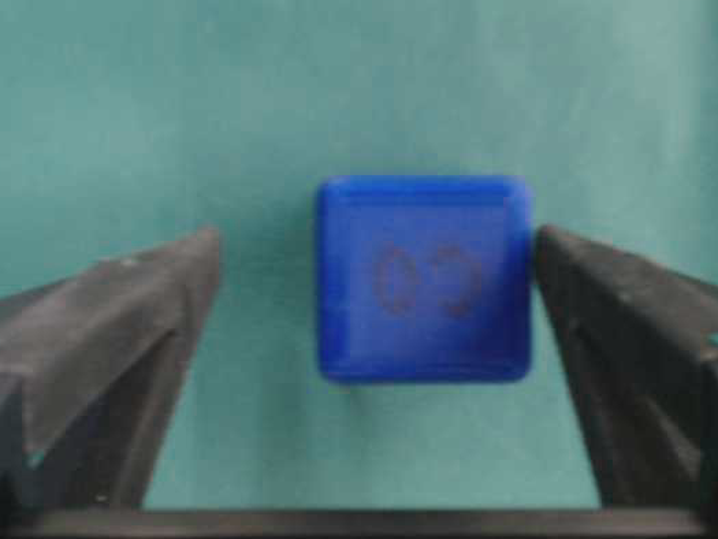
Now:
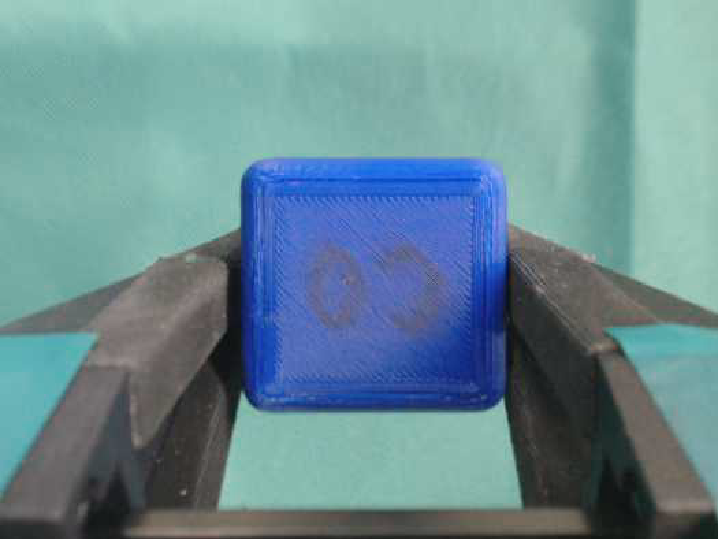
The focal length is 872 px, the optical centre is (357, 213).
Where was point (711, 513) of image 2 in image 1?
on the gripper
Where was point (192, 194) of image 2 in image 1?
[155, 185]
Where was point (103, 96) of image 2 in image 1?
[33, 50]
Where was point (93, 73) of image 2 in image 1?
[20, 18]
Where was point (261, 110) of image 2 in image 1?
[250, 68]
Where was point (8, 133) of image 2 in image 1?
out of view
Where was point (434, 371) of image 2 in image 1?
moved
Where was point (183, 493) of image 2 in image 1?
on the gripper
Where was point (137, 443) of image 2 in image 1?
on the gripper
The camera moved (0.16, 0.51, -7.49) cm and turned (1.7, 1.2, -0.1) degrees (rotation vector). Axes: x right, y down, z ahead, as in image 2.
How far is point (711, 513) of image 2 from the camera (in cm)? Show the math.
In image 1: it moves with the camera, so can't triangulate
Depth by eye ≈ 7.6 cm
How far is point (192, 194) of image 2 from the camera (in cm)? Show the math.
In image 1: (155, 185)
Lens distortion: small
With the camera's turn undone = (155, 185) rotated by (-1.7, -1.2, 0.1) degrees = (136, 210)
Disparity in x = 136 - 192 = -56 px
Pixels from centre = 136 - 357 = -221 px
Depth = (focal length × move right - pixels from centre × move ahead) / disparity = (872 × 0.16 - (-221) × (-7.49)) / (-56) = (139.52 - 1655.29) / (-56) = -1515.77 / (-56) = 27.1 cm
